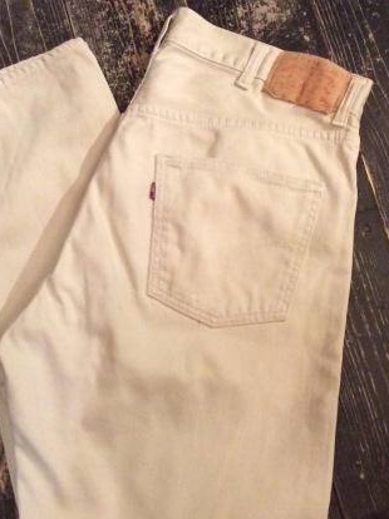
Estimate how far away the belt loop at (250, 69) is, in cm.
86.3
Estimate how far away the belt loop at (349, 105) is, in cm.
86.8
